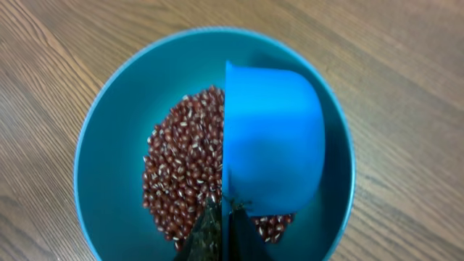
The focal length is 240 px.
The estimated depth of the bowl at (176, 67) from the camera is 17.9 cm.
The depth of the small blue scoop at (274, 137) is 9.8 cm.
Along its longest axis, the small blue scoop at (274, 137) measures 6.8 cm.
